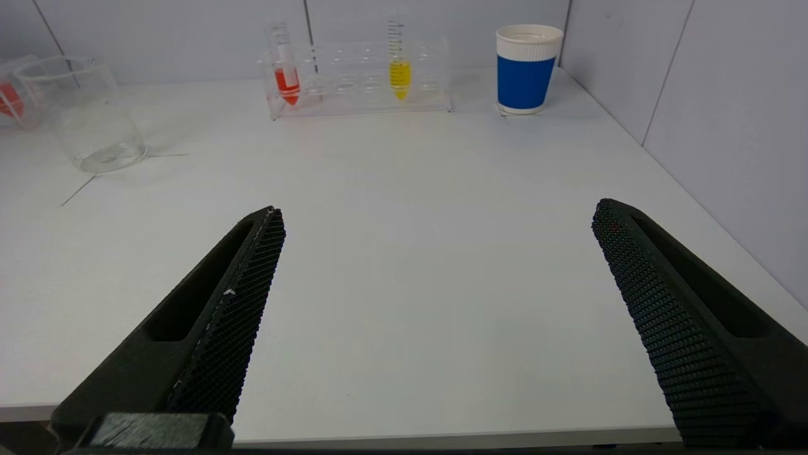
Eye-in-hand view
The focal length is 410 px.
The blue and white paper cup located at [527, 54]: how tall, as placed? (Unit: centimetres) 9.1 centimeters.
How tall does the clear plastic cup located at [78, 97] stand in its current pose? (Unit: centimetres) 10.4 centimeters.
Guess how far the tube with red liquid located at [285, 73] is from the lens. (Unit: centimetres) 51.6 centimeters.
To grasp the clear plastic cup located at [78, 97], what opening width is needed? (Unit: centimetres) 7.4 centimeters.
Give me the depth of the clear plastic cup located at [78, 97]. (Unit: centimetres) 39.8 centimeters.
